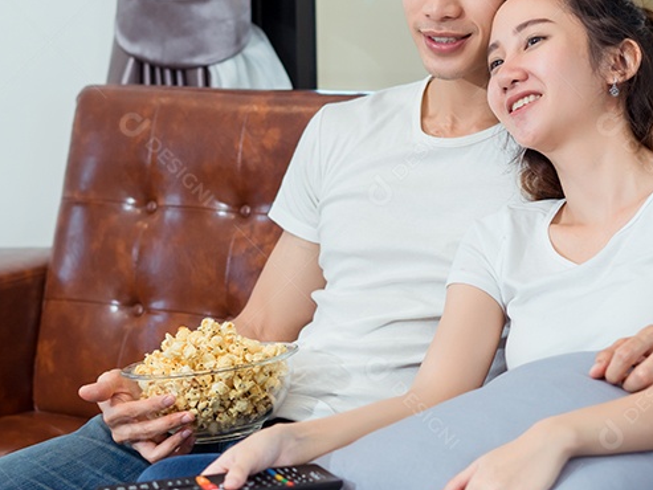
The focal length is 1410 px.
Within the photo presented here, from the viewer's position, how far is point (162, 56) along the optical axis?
2.67 meters

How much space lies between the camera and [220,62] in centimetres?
266

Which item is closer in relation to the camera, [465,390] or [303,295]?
[465,390]

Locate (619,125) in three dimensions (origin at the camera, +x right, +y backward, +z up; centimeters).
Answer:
(35, -169, 14)

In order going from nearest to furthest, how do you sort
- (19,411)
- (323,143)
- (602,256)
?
(602,256)
(323,143)
(19,411)

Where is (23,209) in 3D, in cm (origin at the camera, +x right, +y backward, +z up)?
(-65, -303, 8)

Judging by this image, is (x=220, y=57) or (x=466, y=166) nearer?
(x=466, y=166)

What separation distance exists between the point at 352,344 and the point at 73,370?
684 millimetres

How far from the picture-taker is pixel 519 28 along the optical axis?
5.51 ft

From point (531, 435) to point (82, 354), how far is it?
44.2 inches

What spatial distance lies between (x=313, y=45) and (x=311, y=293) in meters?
0.99

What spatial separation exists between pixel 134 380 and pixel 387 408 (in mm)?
315

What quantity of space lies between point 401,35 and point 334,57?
0.53 ft

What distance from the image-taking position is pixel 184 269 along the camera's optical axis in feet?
7.33

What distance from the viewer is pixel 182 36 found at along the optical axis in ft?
8.72

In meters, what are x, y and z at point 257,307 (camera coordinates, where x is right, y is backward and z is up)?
(-0.10, -2.00, -0.09)

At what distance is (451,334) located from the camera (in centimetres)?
168

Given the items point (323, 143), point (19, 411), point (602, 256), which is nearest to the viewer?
point (602, 256)

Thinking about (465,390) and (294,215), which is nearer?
(465,390)

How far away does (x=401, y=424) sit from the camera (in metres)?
1.48

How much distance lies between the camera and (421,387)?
1650mm

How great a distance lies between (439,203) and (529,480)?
593mm

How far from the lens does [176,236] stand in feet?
7.39
